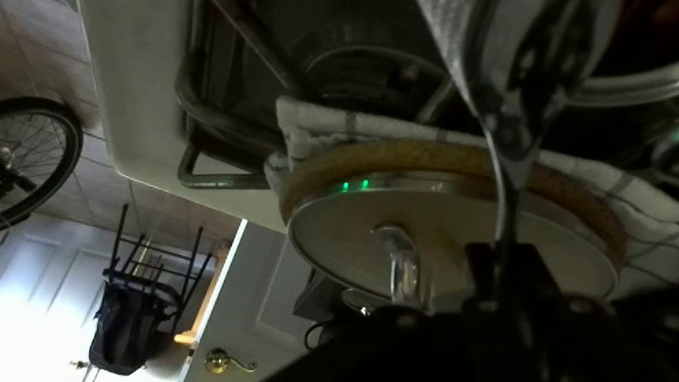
How far is the surface at (123, 81) from where the picture was taken? I need it in mm. Leave out the unit. -> 360
i need the depth for the surface at (460, 53)
I need it in mm. Leave out the unit. -> 140
Depth check: which is nearer the camera, the surface at (300, 96) or the surface at (25, 239)? -> surface at (300, 96)
what is distance of the surface at (143, 132) to the camera
I need it in mm. Leave out the unit. -> 404
If I drew a straight line from the surface at (59, 252) to the surface at (672, 68), how long would it be? I need it in mm. Leave out the unit. -> 3796
Tell me which of the surface at (672, 68) and the surface at (59, 252) is more distant from the lens. -> surface at (59, 252)
Give the 3D distance separating the surface at (460, 53) and the surface at (123, 81). I need it in mm. Leave out the unit. -> 271
